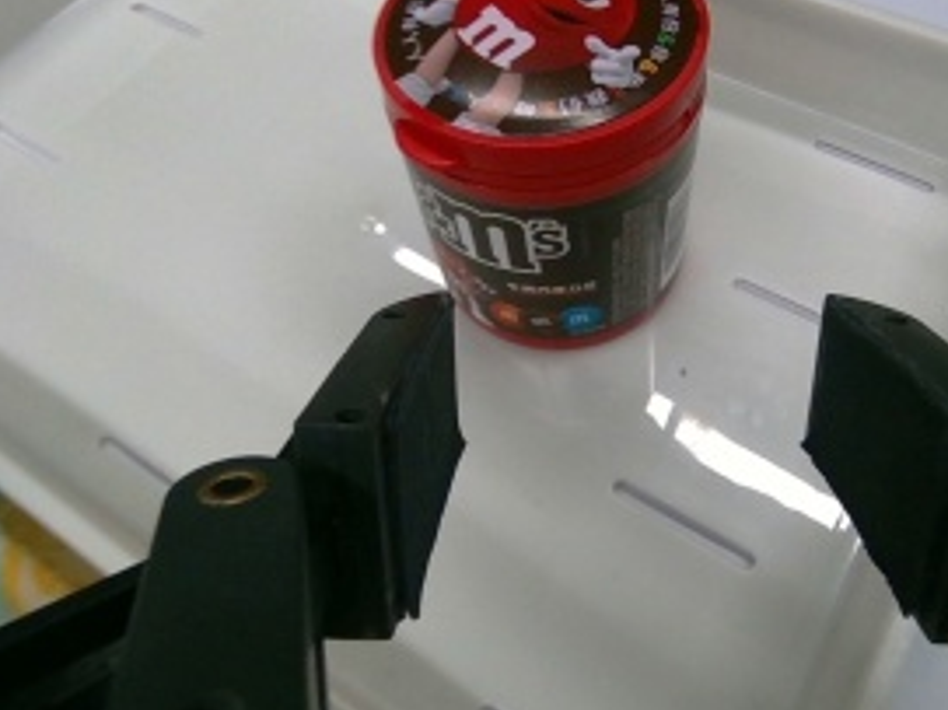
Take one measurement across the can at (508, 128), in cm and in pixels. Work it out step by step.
True size ≈ 5.8 cm
Endpoints: (390, 111), (695, 155)
Apparent size = √((695 − 390)² + (155 − 111)²) = 308 px
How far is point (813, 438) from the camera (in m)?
0.11
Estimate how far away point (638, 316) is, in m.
0.19
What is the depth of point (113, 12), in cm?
26.1
